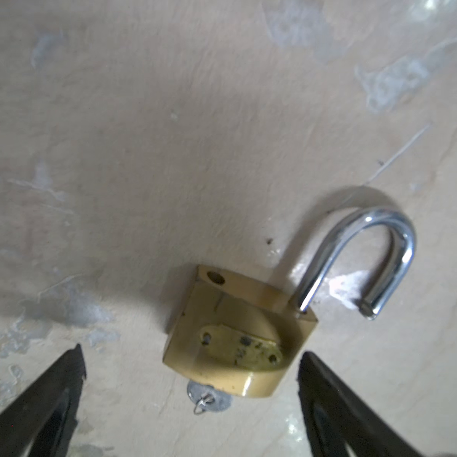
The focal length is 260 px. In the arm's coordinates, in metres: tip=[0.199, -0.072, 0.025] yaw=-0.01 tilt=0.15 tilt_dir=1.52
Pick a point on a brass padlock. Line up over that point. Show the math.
Brass padlock: pixel (238, 336)
Going straight down, the gripper lands at: (188, 368)
Offset right in the image ~ 0.018 m
Offset up in the image ~ 0.015 m
Image right, in the arm's axes = (cos(yaw), sin(yaw)) = (cos(-0.01), sin(-0.01)) = (1.000, -0.010)
Image up, in the arm's axes = (-sin(yaw), cos(yaw)) = (0.010, 1.000)
Move = offset right * image right + offset up * image up = 0.018 * (1.000, -0.010) + 0.015 * (0.010, 1.000) = (0.018, 0.015) m
New position = tip + move = (0.199, -0.072) + (0.018, 0.015) = (0.217, -0.057) m
Distance to move = sqrt(0.018**2 + 0.015**2) = 0.023 m
Lined up to begin with (within 0.02 m)? 0.023 >= 0.02, so no
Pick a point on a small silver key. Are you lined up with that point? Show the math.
Small silver key: pixel (209, 397)
Going straight down, the gripper lands at: (188, 368)
Offset right in the image ~ 0.010 m
Offset up in the image ~ -0.037 m
Image right, in the arm's axes = (cos(yaw), sin(yaw)) = (cos(-0.01), sin(-0.01)) = (1.000, -0.010)
Image up, in the arm's axes = (-sin(yaw), cos(yaw)) = (0.010, 1.000)
Move = offset right * image right + offset up * image up = 0.010 * (1.000, -0.010) + (-0.037) * (0.010, 1.000) = (0.010, -0.037) m
New position = tip + move = (0.199, -0.072) + (0.010, -0.037) = (0.209, -0.109) m
Distance to move = sqrt(0.010**2 + (-0.037)**2) = 0.038 m
Lined up (within 0.02 m)? 0.038 >= 0.02, so no
